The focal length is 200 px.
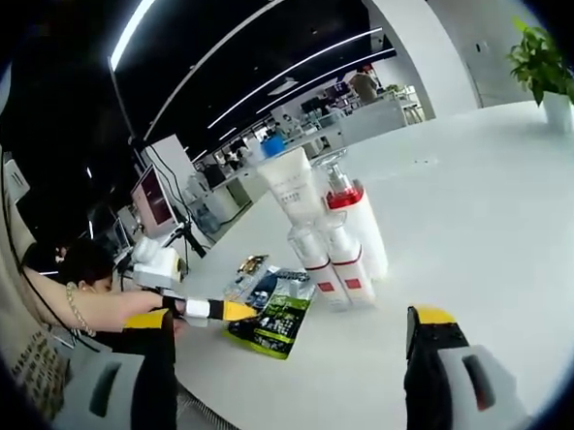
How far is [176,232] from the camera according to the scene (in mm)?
605

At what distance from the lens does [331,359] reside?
0.172 metres

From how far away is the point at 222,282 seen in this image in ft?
1.436

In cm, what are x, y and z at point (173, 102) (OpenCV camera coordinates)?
(-217.5, -217.1, 301.9)

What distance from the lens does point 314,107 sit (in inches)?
184.41

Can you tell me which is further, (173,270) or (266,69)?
(266,69)

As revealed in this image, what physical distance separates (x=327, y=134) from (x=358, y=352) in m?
2.428

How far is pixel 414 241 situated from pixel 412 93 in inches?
193.28

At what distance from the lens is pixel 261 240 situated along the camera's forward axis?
53.1 cm

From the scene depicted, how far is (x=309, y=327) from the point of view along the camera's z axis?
22.5cm

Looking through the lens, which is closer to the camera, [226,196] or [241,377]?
[241,377]

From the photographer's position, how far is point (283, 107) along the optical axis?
5024 mm

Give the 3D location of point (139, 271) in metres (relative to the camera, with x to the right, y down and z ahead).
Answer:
(-0.206, 0.077, 0.221)

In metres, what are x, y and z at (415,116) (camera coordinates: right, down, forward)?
(1.719, -1.340, 2.115)

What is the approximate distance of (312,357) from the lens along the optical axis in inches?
7.23

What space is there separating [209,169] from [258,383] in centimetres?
383.3

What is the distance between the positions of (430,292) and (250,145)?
3.137 meters

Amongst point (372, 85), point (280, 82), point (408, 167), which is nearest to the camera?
point (408, 167)

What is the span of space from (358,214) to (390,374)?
0.533 feet

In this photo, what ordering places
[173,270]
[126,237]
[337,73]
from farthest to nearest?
[337,73]
[126,237]
[173,270]

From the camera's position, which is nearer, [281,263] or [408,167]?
[281,263]

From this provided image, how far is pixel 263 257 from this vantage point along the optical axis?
1.473ft

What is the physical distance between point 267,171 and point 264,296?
208mm
